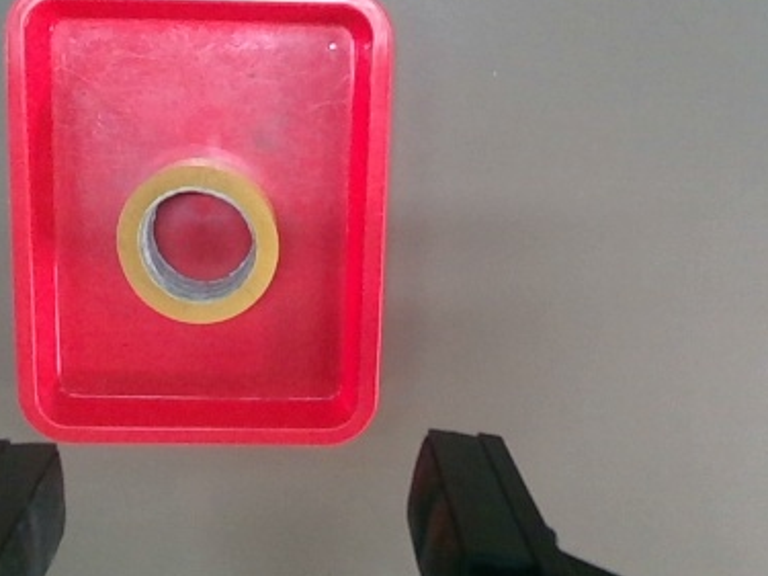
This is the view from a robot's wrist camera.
What's the tape at <187, 300>'s width? Measure in inches. Tell me briefly.
Answer: The tape at <187, 300> measures 4.3 in across.
I'd like the distance from the camera to the red tray. Measure in inches. Answer in a sentence.
Answer: The distance from the camera to the red tray comes out to 22.7 in.
Compute the norm of the vector from the tape at <187, 300> to the red tray at <228, 105>. Measure in inches. Answer in a sentence.
Answer: The distance from the tape at <187, 300> to the red tray at <228, 105> is 5.6 in.
